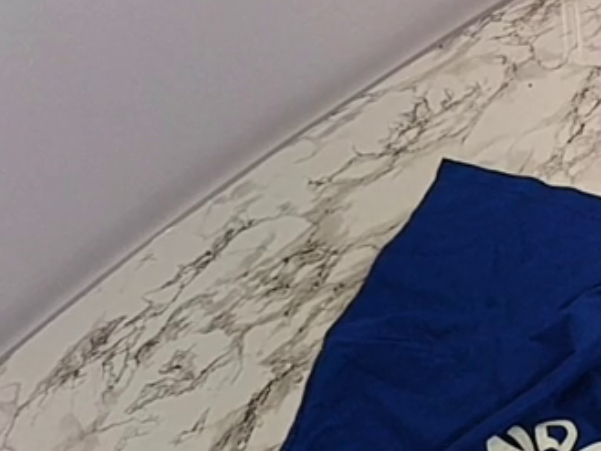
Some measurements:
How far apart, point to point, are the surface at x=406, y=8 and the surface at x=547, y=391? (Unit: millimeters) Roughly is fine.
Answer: 481
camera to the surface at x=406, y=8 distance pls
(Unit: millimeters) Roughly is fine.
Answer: 658
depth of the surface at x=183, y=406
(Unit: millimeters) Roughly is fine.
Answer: 432
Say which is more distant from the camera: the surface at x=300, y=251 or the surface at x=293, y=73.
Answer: surface at x=293, y=73
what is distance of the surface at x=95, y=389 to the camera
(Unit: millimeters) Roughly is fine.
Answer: 476
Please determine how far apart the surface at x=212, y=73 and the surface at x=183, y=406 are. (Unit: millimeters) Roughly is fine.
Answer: 310
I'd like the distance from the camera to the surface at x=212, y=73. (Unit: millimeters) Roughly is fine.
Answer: 577
